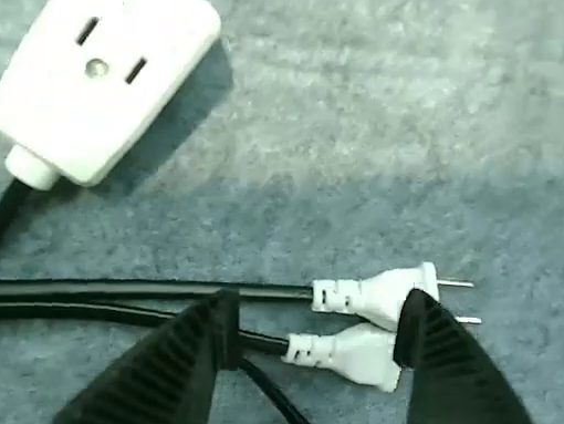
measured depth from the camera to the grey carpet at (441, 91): 16 centimetres
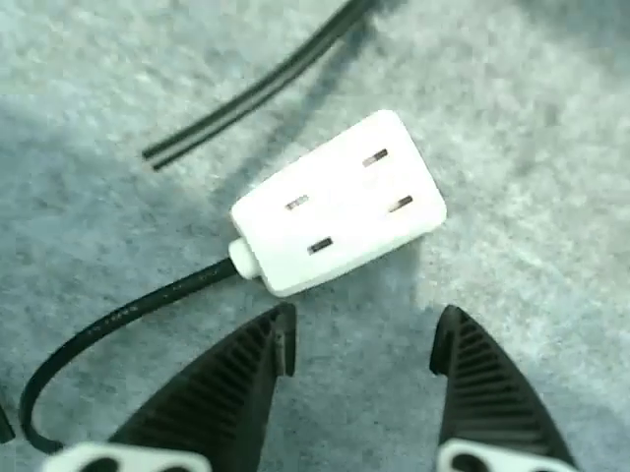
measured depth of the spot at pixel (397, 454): 17 centimetres
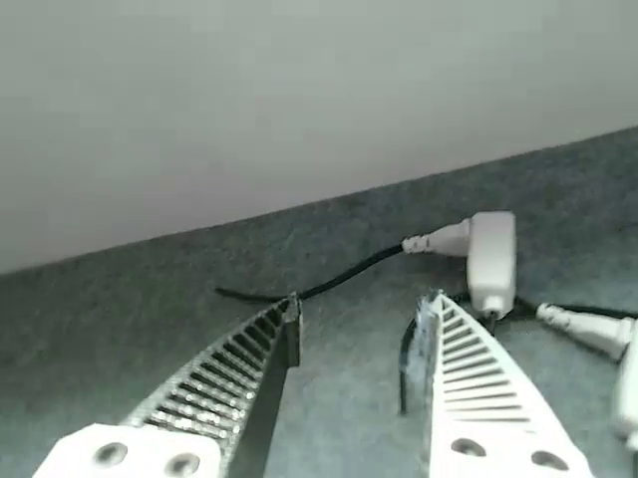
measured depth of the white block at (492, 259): 22 centimetres
